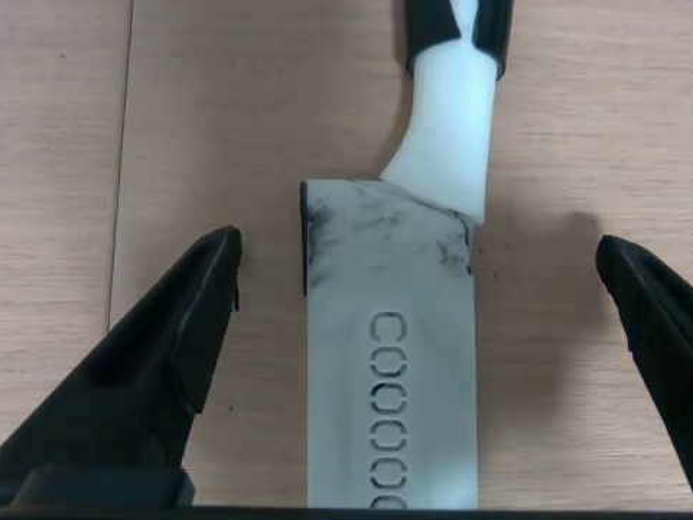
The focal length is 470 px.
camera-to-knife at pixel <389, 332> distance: 12.9 centimeters
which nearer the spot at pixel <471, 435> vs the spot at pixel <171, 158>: the spot at pixel <471, 435>
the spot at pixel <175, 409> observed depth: 8.9 centimeters
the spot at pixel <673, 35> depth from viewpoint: 15.2 centimeters
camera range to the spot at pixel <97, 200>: 16.2 centimeters
